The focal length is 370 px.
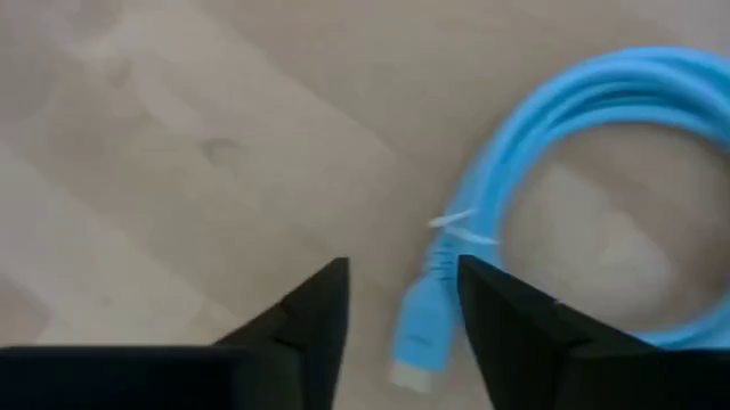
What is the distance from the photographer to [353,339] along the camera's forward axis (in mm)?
146

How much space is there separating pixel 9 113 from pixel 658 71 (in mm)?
245

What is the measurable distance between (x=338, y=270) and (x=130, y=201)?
0.358ft

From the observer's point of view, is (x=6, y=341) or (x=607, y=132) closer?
(x=607, y=132)

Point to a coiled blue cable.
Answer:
(603, 195)

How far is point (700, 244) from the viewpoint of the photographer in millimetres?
135

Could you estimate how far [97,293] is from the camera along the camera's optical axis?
154mm

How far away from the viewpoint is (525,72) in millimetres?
139

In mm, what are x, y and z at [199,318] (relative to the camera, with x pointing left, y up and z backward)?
(69, -45, -151)

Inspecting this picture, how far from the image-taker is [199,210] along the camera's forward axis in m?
0.149

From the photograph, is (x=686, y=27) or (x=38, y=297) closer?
(x=686, y=27)

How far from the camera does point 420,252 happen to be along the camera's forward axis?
0.143 metres

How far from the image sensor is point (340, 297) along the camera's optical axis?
8.6 cm

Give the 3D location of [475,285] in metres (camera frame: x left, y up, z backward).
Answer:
(-0.027, -0.019, -0.091)

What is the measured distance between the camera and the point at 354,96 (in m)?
0.143

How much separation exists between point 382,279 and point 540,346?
84 mm
